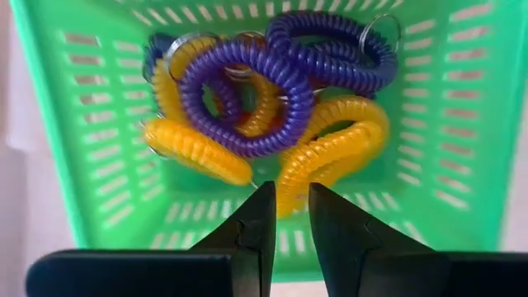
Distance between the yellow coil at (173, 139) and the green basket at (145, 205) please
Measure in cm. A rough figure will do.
About 5 cm, straight-line.
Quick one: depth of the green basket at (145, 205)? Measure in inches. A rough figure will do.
Depth: 5 in.
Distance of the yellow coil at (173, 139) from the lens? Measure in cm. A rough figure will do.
It's 10 cm away.
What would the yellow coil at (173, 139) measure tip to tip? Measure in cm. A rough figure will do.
5 cm.
